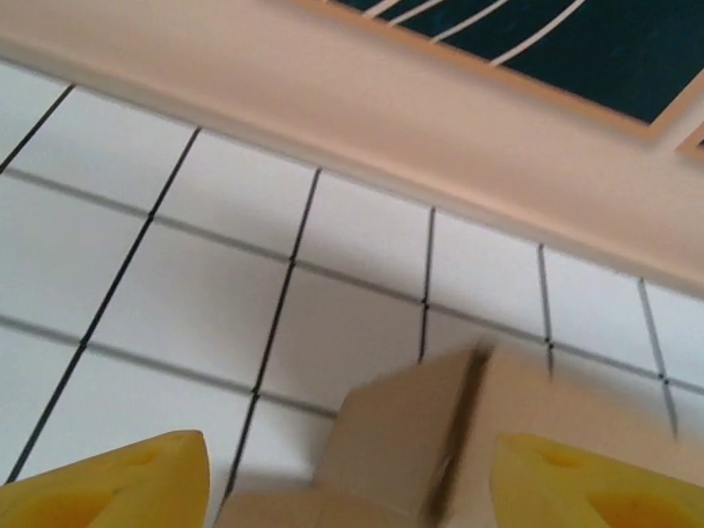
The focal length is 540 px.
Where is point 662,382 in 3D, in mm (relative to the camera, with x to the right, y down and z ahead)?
(239, 91, 413)

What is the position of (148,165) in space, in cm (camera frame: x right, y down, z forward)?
(-14.7, -7.1, 38.1)

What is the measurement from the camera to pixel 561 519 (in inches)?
2.65

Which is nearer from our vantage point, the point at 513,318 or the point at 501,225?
the point at 513,318

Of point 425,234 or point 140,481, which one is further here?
point 425,234

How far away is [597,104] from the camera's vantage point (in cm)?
40.0

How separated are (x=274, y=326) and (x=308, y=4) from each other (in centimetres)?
22.6

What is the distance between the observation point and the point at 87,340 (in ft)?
0.97

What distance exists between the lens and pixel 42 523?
6.8 cm

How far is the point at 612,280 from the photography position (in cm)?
46.4

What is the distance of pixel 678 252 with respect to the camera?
496 millimetres

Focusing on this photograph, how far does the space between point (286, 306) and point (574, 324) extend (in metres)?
0.23

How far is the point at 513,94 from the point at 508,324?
0.566ft

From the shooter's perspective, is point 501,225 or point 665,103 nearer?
point 665,103

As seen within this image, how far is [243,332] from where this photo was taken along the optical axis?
32.8 centimetres

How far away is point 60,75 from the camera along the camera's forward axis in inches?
16.01

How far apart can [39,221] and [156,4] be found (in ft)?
0.60

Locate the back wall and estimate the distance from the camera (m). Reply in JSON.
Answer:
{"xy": [454, 111], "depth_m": 0.421}

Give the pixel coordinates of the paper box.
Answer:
(412, 443)
